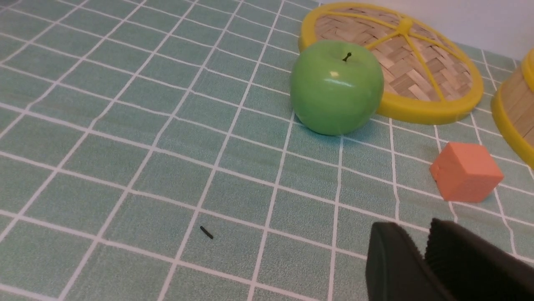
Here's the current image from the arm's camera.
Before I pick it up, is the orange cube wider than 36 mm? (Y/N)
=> Y
